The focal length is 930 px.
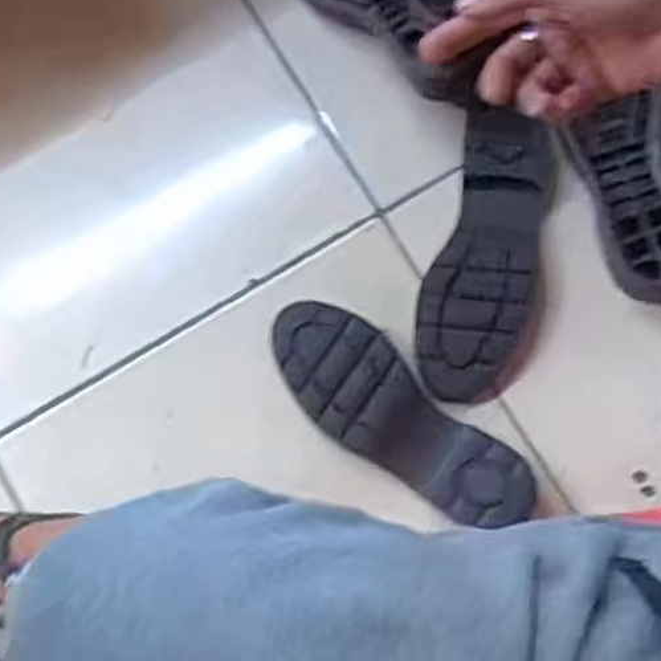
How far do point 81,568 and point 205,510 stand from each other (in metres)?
0.053

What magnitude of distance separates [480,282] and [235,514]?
45.6 cm

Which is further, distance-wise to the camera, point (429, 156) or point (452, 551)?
point (429, 156)

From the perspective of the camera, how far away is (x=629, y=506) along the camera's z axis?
75.5 centimetres

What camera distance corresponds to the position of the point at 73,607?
0.341m

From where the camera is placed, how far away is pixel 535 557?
1.250 feet

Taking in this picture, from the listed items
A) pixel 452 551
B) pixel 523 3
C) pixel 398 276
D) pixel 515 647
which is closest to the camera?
pixel 515 647

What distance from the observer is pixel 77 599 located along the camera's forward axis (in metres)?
0.341

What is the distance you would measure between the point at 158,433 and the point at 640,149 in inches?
19.58

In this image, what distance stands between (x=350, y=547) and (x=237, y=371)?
48.7cm

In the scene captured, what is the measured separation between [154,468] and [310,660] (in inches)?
21.69

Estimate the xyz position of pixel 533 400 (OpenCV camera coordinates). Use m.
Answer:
(0.173, 0.061, 0.777)

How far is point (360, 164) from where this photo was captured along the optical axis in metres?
0.893

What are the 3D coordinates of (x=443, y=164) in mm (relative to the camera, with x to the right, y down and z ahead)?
(104, -149, 856)

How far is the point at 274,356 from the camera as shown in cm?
82.0

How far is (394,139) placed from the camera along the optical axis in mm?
864

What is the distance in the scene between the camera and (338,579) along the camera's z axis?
0.338 m

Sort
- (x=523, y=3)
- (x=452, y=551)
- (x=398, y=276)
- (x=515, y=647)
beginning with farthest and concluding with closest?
(x=398, y=276)
(x=523, y=3)
(x=452, y=551)
(x=515, y=647)

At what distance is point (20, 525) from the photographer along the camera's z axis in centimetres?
74.9

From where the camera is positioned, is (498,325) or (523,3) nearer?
(523,3)

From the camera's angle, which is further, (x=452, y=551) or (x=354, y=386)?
(x=354, y=386)

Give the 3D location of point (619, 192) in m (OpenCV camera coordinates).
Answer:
(0.253, -0.119, 0.807)

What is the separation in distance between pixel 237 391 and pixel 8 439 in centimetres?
20.9
